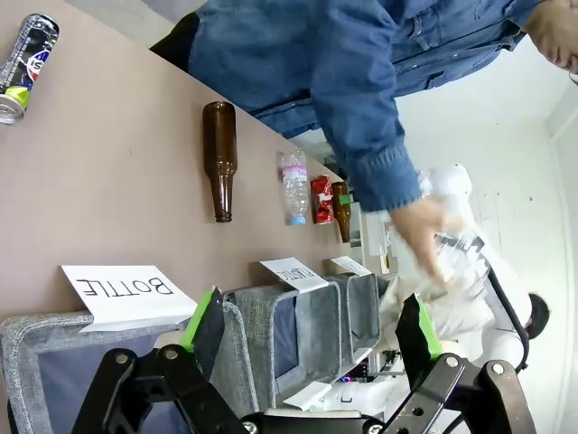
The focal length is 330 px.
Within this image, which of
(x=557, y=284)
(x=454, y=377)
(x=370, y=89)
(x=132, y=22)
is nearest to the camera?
(x=454, y=377)

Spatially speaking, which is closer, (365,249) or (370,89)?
(370,89)

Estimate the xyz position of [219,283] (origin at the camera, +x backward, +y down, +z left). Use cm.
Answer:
(-51.7, 10.0, 11.2)

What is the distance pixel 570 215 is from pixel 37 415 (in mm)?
4213

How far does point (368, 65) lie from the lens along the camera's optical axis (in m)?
0.403

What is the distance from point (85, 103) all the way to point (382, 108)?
0.387 meters

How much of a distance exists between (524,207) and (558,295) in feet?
3.620

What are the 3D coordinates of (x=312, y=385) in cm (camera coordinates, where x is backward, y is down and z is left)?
(-61.3, 33.5, -4.7)

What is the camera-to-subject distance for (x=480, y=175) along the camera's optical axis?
11.043 ft

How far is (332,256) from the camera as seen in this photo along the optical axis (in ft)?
3.153

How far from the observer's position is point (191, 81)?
50.7 centimetres

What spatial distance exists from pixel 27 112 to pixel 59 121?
4.3cm

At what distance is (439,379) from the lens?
0.090 m

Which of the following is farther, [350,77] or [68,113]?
[350,77]

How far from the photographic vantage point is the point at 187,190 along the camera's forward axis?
1.567 ft

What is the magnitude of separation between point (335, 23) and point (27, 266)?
486mm

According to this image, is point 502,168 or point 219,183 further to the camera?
point 502,168

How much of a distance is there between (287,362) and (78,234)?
0.504m

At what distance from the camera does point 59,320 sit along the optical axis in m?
0.224

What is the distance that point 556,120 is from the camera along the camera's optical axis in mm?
2659

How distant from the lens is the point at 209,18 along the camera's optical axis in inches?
21.52

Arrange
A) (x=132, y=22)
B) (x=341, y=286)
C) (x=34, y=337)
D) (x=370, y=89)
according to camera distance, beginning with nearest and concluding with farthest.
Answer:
(x=34, y=337)
(x=370, y=89)
(x=341, y=286)
(x=132, y=22)

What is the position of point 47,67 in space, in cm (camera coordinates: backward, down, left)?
(-27.5, -17.9, 28.1)
